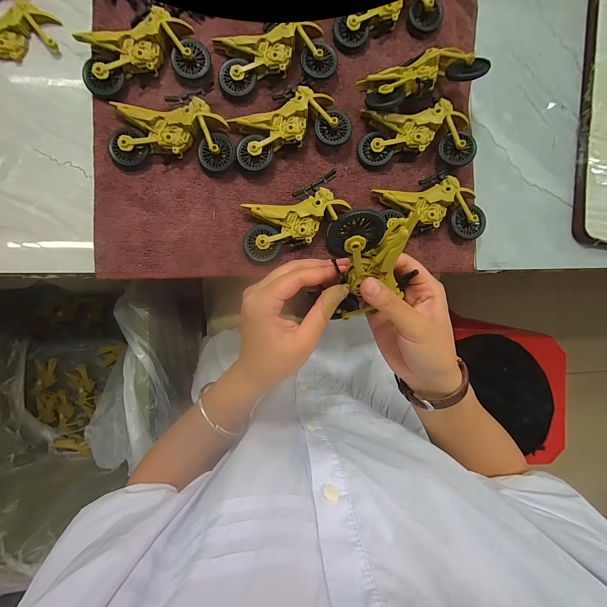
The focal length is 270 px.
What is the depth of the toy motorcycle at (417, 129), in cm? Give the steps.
Edge pixels: (359, 143), (476, 142)
Actual size ≈ 12.0 cm
Size in the image = √((476 − 359)² + (143 − 142)²) = 117 px
Distance from the camera = focal length × actual size / size in the image = 270 × 12.0 / 117 = 27.7 cm
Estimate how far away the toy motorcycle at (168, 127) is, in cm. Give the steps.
Edge pixels: (117, 136), (228, 129)
Actual size ≈ 10.7 cm
Size in the image = √((228 − 117)² + (136 − 129)²) = 111 px
Distance from the camera = focal length × actual size / size in the image = 270 × 10.7 / 111 = 26.0 cm
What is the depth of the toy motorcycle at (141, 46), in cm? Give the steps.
Edge pixels: (82, 78), (207, 49)
Actual size ≈ 12.2 cm
Size in the image = √((207 − 82)² + (78 − 49)²) = 128 px
Distance from the camera = focal length × actual size / size in the image = 270 × 12.2 / 128 = 25.7 cm
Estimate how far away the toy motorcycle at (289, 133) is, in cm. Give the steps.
Edge pixels: (236, 156), (350, 119)
Actual size ≈ 11.9 cm
Size in the image = √((350 − 236)² + (156 − 119)²) = 120 px
Distance from the camera = focal length × actual size / size in the image = 270 × 11.9 / 120 = 26.8 cm
